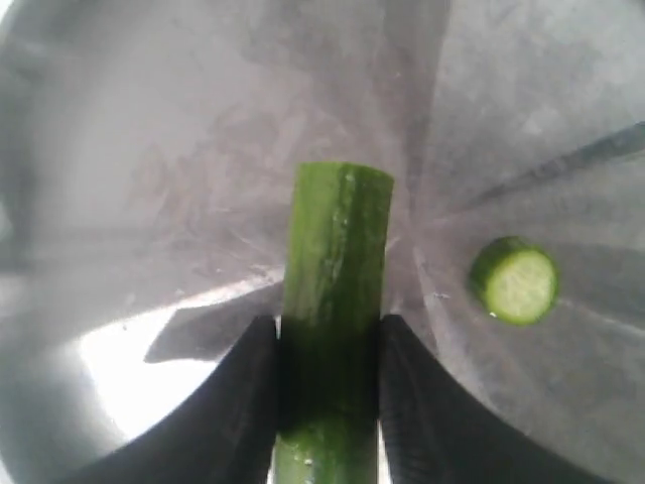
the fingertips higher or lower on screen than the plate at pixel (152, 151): lower
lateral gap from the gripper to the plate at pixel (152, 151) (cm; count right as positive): -5.4
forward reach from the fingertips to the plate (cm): 5.3
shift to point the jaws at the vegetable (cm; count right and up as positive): (0.1, 2.1)
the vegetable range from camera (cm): 10.7
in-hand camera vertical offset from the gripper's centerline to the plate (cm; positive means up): 3.7
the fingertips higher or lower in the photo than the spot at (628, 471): higher
